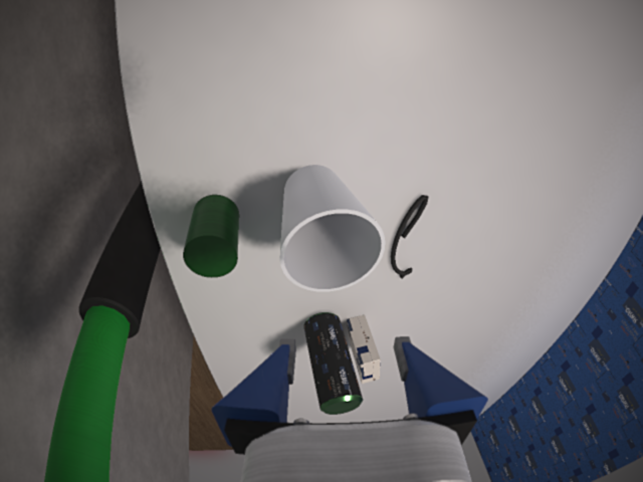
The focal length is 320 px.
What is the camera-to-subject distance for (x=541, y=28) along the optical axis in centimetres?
22.2

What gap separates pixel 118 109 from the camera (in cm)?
79.6

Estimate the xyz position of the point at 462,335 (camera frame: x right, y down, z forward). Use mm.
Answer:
(284, 191, 572)

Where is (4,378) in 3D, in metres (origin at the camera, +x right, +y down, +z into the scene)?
(-0.504, 0.218, 0.283)

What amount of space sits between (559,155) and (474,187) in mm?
150

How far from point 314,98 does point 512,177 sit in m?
0.27

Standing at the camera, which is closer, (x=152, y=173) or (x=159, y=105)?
(x=159, y=105)

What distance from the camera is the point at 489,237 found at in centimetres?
40.2

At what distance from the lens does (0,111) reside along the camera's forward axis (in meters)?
0.30

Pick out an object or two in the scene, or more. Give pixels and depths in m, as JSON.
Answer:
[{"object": "can", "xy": [332, 365], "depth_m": 0.360}, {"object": "box", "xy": [364, 348], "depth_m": 0.406}, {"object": "cylinder", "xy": [212, 237], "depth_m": 0.240}, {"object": "cup", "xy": [328, 238], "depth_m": 0.294}]

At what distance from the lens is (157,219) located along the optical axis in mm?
290

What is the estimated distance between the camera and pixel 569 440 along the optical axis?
2.175 ft

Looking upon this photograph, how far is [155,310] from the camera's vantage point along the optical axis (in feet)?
3.57

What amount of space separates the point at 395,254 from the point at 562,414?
3.180 ft

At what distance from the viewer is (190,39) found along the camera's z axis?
0.644ft

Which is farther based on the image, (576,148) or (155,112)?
(576,148)

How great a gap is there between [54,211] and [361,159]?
2.086 ft
